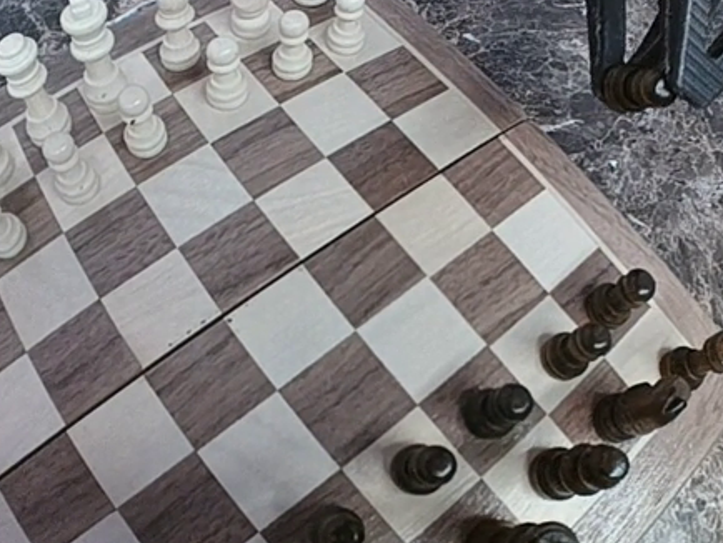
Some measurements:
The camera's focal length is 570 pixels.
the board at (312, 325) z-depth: 17.6 cm
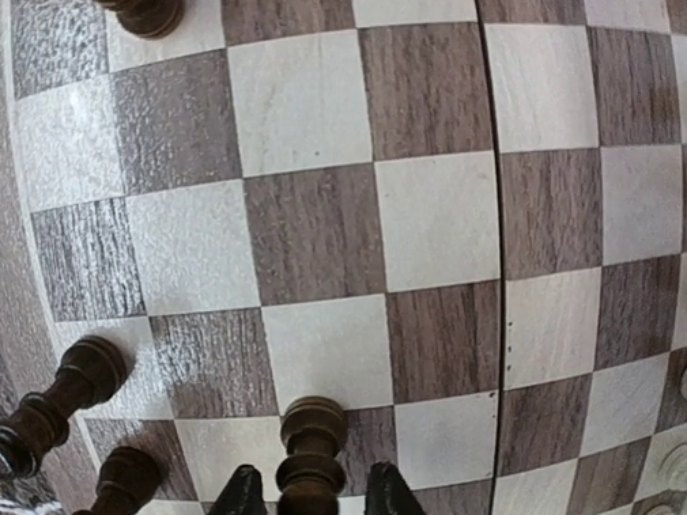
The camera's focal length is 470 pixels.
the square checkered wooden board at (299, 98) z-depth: 9.9 cm
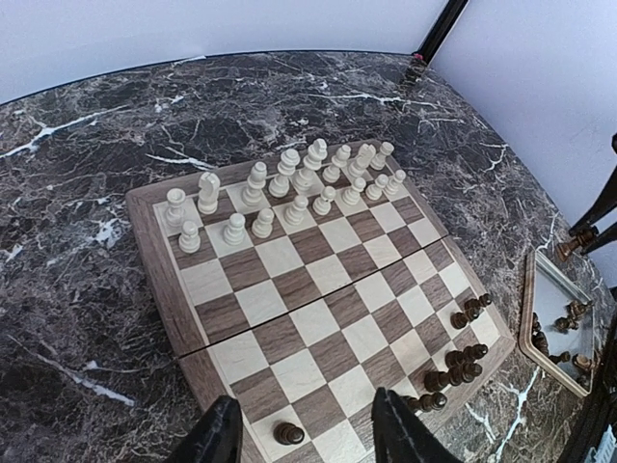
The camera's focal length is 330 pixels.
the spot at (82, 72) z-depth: 35.2 cm
